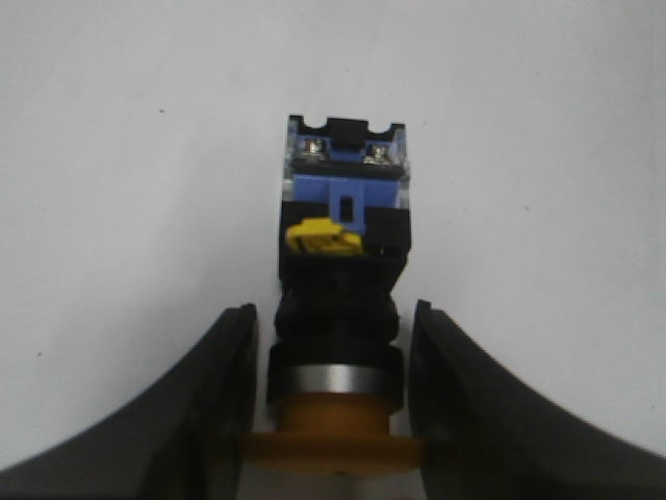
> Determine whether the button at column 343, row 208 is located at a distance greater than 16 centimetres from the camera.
Nope.
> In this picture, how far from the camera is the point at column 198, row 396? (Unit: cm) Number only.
8.0
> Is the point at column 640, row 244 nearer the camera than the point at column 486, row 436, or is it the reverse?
point at column 486, row 436
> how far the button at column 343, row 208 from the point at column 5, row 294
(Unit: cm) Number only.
9.3
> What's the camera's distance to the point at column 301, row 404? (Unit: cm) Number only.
10.5
